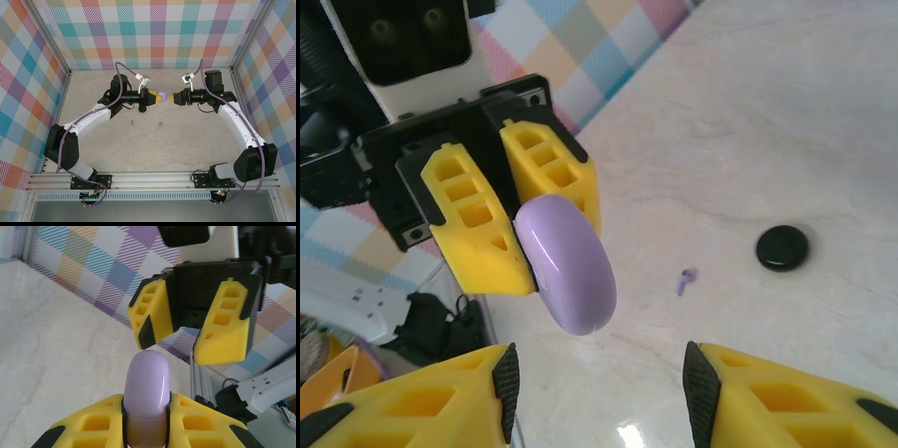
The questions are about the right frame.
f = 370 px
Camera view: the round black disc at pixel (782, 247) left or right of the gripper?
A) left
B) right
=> B)
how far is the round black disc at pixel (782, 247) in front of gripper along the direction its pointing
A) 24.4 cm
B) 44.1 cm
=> A)
